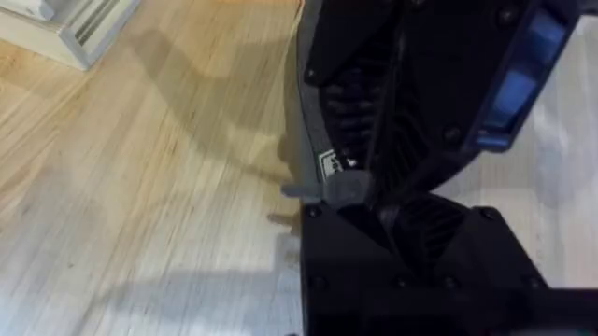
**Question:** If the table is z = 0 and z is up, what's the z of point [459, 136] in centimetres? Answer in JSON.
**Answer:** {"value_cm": 15.1}

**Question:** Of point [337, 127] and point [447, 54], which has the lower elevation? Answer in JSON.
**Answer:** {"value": "point [337, 127]"}

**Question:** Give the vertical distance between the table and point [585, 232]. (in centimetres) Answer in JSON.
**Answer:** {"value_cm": 0.0}

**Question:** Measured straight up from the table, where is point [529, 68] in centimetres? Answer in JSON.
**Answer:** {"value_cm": 16.5}

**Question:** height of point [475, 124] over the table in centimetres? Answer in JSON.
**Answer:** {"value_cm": 15.6}

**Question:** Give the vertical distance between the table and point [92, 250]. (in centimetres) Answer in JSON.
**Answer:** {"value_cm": 0.0}

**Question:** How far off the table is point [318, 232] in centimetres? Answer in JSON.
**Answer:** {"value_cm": 12.9}

